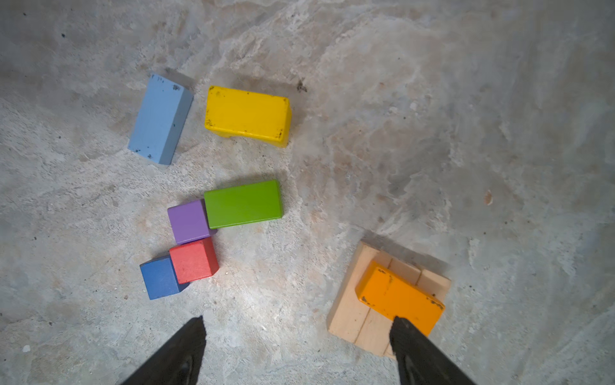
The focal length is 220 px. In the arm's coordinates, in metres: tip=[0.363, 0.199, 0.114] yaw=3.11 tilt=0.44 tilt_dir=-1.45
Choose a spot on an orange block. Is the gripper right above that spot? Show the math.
Orange block: pixel (399, 297)
Spot straight below the gripper: (302, 264)
Error right in the image ≈ 0.073 m
Error up in the image ≈ -0.015 m
Image right, in the arm's axes = (cos(yaw), sin(yaw)) = (cos(3.11), sin(3.11)) = (-1.000, 0.032)
Image up, in the arm's axes = (-sin(yaw), cos(yaw)) = (-0.032, -1.000)
Move = error right · image right + error up · image up = 0.073 · (-1.000, 0.032) + (-0.015) · (-0.032, -1.000) = (-0.073, 0.017) m
Target = tip + move = (0.363, 0.199) + (-0.073, 0.017) = (0.290, 0.216) m
Length of the move = √((-0.073)² + 0.017²) = 0.075 m
Lined up (within 0.02 m)? 0.075 ≥ 0.02, so no
